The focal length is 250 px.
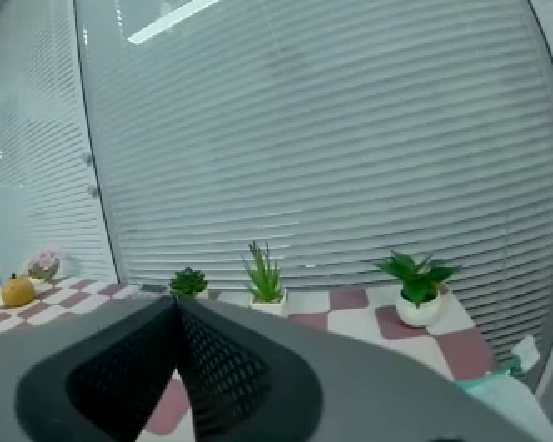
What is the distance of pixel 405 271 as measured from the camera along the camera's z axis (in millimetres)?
358

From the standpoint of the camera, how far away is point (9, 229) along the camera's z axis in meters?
0.738

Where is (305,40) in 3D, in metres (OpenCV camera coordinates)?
(0.077, -0.327, 0.418)

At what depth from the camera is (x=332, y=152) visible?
465 millimetres

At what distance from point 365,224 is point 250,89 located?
0.333 m

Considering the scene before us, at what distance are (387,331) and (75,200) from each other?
816mm

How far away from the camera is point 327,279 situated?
0.525 m

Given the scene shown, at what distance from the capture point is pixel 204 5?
1.371ft

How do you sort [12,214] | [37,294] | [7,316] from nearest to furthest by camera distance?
[7,316], [37,294], [12,214]

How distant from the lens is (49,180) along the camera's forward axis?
0.612m

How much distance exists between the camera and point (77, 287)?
1.855 feet

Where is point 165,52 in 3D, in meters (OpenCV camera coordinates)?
(-0.230, -0.387, 0.457)

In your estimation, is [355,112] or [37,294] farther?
[37,294]

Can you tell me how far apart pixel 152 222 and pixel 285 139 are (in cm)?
37.2

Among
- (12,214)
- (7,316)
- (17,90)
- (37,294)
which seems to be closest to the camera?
(7,316)

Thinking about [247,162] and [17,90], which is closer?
[247,162]

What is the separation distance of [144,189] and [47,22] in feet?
2.593

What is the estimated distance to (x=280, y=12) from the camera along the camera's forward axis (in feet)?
1.335

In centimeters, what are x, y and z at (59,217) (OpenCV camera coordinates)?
(-71.0, 1.7, 63.5)

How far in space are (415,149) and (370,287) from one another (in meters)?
0.249

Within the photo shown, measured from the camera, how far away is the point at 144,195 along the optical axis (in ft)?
1.824

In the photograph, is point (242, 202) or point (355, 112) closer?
point (355, 112)

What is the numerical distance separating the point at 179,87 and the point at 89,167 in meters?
0.346
